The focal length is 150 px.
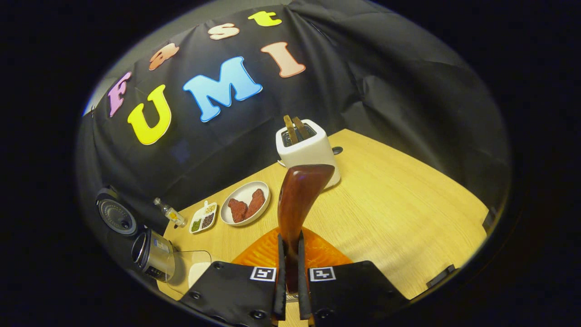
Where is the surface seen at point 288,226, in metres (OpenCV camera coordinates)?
(-0.002, 0.050, 0.098)

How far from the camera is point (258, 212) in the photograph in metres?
0.386

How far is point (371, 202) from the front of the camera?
0.285 metres

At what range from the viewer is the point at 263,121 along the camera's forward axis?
0.716 m

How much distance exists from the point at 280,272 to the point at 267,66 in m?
0.886

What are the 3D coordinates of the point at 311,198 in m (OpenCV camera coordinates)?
(0.013, 0.023, 0.091)

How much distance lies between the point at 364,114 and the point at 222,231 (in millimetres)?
953

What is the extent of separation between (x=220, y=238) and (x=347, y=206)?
15.22 inches

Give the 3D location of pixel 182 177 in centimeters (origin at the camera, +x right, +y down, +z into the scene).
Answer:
(-61.6, 7.1, 65.3)

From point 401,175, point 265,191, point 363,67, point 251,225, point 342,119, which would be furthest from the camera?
point 342,119

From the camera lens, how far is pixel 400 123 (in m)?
0.536

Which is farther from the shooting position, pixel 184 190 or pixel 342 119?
pixel 342 119

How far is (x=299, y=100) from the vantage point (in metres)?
0.732

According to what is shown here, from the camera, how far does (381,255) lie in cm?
16.9

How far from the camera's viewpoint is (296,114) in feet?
2.482

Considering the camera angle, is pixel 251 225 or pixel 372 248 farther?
pixel 251 225

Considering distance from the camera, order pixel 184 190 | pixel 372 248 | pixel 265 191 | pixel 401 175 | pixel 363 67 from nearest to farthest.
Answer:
pixel 372 248
pixel 401 175
pixel 265 191
pixel 363 67
pixel 184 190

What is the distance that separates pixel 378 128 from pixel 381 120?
0.060 m

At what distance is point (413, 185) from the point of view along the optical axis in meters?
0.254

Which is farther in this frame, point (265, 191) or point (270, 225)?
point (265, 191)

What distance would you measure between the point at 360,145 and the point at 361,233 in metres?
0.373

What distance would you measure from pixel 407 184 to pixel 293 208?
33.1cm

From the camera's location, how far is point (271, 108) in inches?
27.77
